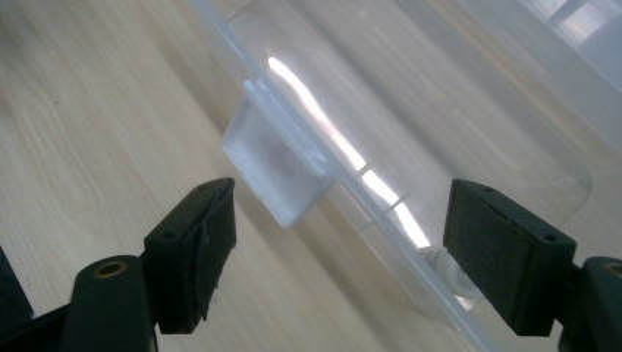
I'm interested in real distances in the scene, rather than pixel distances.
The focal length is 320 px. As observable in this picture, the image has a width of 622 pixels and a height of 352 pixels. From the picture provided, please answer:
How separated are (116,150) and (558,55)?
0.38 m

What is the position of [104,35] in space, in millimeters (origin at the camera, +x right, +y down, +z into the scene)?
(-179, -122, 275)

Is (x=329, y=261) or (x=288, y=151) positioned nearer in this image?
(x=288, y=151)

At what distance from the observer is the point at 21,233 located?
0.23 meters

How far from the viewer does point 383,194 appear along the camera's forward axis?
0.800 ft

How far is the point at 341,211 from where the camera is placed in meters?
0.24

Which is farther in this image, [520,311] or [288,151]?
[288,151]

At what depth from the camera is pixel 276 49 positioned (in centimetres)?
27.3

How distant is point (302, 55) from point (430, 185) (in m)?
0.15

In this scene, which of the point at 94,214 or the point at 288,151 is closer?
the point at 288,151

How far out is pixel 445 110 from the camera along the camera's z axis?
0.855ft

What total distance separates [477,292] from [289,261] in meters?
0.12

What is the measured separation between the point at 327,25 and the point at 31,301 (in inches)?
12.22

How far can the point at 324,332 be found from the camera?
0.22 meters

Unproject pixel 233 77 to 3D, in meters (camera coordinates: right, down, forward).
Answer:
(-0.064, -0.083, 0.266)

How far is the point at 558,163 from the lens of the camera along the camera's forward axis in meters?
0.25

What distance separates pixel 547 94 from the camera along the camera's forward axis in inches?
10.42
